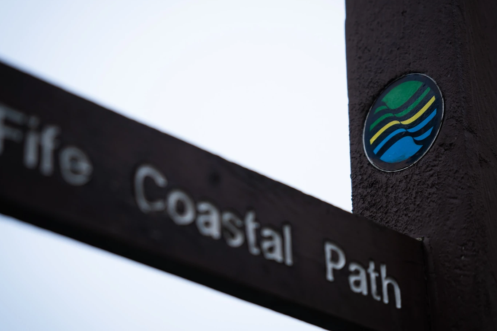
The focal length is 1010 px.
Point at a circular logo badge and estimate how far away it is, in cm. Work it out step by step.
Position in the image: (403, 122)
Endpoints: (378, 168), (428, 76)
Span in pixels = √((428 − 378)² + (168 − 76)²) = 105 px
Actual span ≈ 7.4 cm
Depth = focal length × actual span / span in pixels = 1010 × 7.4 / 105 = 71.2 cm
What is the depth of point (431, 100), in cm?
70.1
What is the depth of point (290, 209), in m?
0.570
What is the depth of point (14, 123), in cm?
47.2
